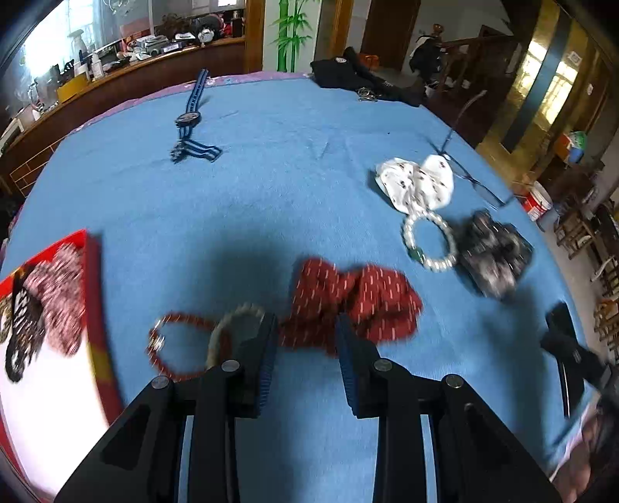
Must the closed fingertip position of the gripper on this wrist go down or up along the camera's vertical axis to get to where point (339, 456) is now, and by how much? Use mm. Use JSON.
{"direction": "down", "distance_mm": 97}

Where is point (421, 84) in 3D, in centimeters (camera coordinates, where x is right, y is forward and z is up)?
(136.2, 204.1, 208.8)

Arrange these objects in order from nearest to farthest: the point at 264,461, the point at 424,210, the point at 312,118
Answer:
1. the point at 264,461
2. the point at 424,210
3. the point at 312,118

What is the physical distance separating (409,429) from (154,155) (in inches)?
14.02

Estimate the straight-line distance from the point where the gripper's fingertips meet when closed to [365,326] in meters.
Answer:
0.038

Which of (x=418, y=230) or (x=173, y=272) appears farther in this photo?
(x=418, y=230)

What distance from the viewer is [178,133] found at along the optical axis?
0.900ft

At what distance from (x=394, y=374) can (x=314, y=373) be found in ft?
0.293

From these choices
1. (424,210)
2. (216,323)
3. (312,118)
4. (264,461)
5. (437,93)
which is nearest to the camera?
(264,461)

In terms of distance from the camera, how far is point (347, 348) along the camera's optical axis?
0.090 meters

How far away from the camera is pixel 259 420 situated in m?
0.127

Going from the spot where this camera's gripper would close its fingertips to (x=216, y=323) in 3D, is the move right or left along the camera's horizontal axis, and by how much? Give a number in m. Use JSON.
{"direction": "left", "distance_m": 0.065}

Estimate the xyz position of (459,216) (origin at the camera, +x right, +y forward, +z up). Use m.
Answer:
(0.185, 0.245, 0.052)

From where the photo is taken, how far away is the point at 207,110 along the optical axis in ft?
1.041

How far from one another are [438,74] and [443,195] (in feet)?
10.075

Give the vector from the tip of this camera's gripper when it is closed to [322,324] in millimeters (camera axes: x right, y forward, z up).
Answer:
(9, 13, -5)

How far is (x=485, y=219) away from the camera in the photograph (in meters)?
0.179

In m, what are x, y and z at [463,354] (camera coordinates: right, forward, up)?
(0.134, 0.160, -0.082)

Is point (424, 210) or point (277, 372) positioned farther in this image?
point (424, 210)

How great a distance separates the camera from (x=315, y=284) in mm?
155

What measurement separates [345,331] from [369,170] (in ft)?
0.714

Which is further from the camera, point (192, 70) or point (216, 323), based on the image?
point (192, 70)

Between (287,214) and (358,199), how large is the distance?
0.249 ft

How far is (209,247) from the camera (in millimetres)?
188

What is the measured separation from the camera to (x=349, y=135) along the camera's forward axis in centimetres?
30.1

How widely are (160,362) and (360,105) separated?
0.480m

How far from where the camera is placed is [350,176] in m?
0.252
